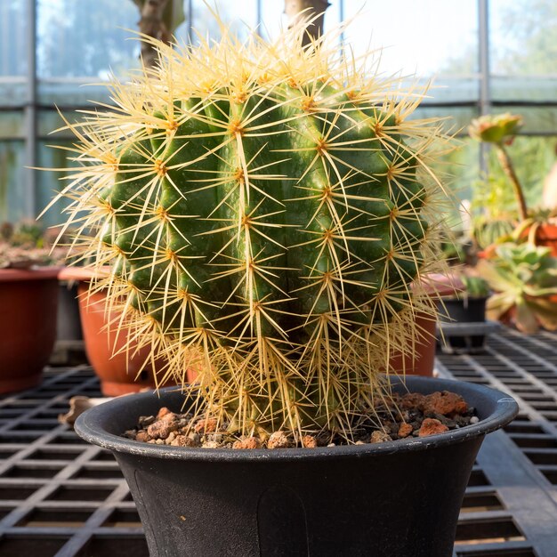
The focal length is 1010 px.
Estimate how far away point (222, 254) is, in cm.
44.1
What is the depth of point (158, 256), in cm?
44.4
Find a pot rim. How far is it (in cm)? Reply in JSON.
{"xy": [199, 454], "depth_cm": 41.4}
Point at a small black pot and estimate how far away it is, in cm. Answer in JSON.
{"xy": [300, 487], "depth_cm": 42.3}
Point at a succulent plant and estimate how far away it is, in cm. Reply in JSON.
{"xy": [263, 224], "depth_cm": 42.2}
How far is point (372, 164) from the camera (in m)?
0.440
